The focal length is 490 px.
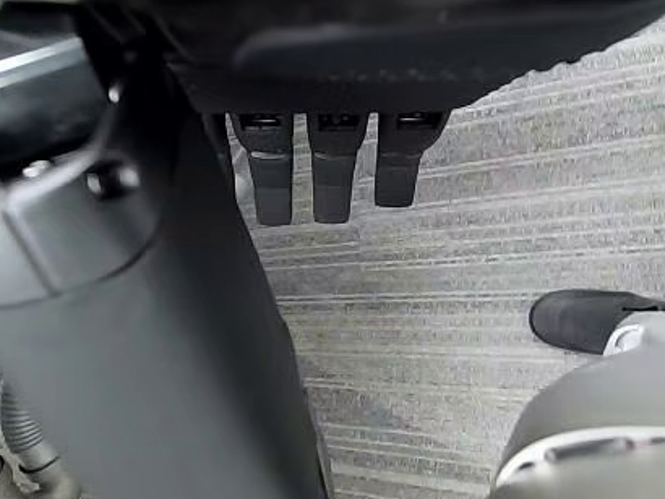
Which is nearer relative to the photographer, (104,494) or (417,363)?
(104,494)

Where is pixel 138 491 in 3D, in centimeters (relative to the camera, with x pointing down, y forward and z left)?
(3.3, 6.6, 2.6)

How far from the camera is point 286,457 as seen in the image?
0.077 meters

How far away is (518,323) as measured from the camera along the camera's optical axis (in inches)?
23.37

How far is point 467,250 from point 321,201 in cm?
48.6

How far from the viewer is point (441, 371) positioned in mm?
625

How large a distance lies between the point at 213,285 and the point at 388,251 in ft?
2.002

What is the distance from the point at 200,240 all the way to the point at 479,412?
613 millimetres

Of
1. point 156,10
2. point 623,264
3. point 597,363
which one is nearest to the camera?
point 156,10

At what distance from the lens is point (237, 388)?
0.215 ft

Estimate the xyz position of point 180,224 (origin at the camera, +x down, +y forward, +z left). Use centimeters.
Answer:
(-0.3, 5.4, 1.7)

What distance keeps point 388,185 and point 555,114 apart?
1.700 feet

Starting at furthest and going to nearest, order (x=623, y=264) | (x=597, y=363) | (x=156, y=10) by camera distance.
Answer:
1. (x=623, y=264)
2. (x=597, y=363)
3. (x=156, y=10)

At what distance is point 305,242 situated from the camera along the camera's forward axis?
715mm

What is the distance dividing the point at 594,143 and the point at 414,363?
0.338 meters

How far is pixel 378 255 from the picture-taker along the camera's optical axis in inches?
26.32

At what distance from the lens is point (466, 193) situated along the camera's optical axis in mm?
627

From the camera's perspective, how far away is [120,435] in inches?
2.35

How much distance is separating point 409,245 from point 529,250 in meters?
0.145

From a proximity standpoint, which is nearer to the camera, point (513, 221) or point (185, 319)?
point (185, 319)

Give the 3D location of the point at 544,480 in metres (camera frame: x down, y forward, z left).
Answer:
(0.054, 0.117, -0.049)

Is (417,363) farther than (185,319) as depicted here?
Yes

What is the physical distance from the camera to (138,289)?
0.167ft
